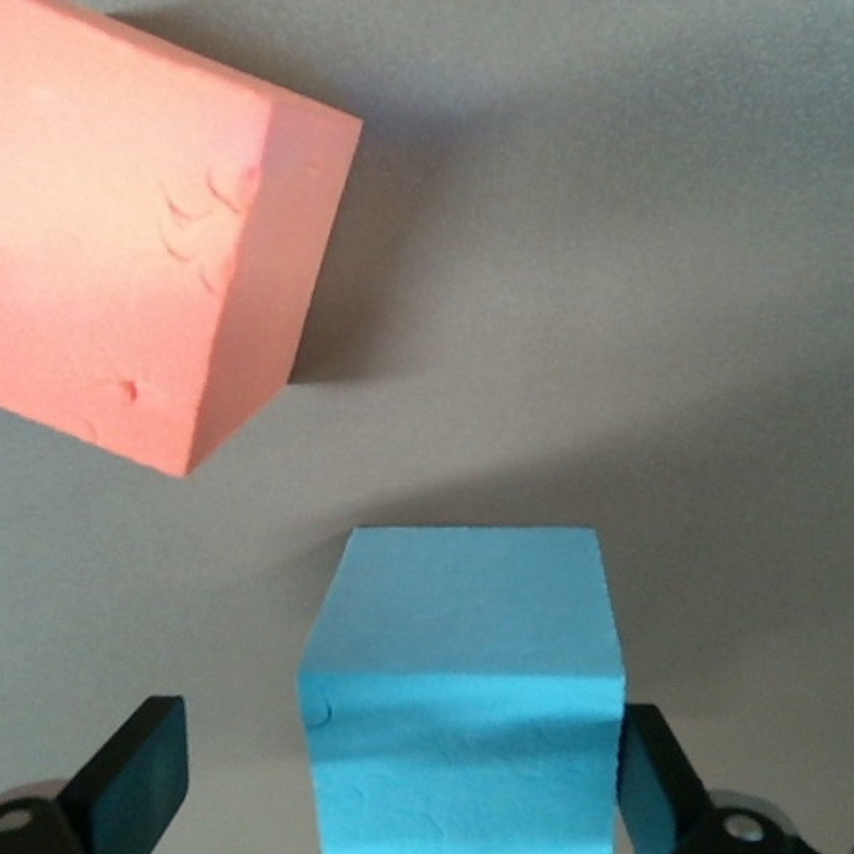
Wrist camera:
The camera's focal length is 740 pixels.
If I stand where the camera is, which way do I move my hand to go from the light blue block at 464,678 to the red block at 95,207, right or left?
A. left B. right
Answer: A
A person stands opposite the camera, facing it. Is 'reach right from the light blue block at 464,678' the right advice for getting the red block at 95,207?
A. no B. yes
Answer: B
